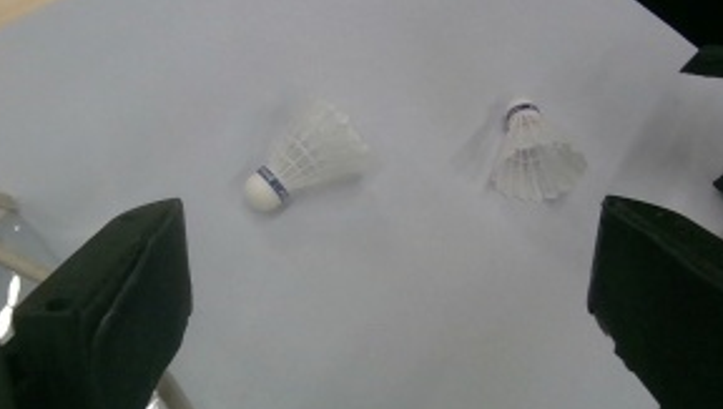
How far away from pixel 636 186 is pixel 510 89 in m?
0.128

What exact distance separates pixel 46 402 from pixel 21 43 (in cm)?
37.3

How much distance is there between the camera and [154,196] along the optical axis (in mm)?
339

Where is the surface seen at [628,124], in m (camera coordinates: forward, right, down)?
(0.476, 0.229, -0.069)

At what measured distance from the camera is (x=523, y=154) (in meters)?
0.426

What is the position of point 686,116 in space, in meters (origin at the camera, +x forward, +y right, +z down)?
(0.498, 0.291, -0.079)

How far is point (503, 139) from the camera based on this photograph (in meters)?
0.431

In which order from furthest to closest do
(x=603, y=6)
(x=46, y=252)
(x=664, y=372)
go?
1. (x=603, y=6)
2. (x=46, y=252)
3. (x=664, y=372)

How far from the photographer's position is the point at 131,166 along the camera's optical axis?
13.49 inches

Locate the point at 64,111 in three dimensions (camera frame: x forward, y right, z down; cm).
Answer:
(34.4, -19.4, -6.1)

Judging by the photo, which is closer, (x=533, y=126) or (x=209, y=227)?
(x=209, y=227)

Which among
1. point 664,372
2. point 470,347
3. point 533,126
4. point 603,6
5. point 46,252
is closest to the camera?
point 664,372

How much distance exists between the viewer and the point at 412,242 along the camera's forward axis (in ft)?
1.233

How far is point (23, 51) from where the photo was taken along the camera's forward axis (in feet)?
1.155

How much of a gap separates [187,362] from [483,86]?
1.013ft

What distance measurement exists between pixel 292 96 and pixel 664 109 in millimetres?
335

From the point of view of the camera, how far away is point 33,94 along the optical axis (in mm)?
343

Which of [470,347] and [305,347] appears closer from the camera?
[305,347]

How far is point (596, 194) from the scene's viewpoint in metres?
0.436

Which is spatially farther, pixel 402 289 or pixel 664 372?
pixel 402 289

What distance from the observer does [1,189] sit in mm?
314

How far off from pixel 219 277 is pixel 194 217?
0.139ft

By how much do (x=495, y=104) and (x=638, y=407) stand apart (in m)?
0.242
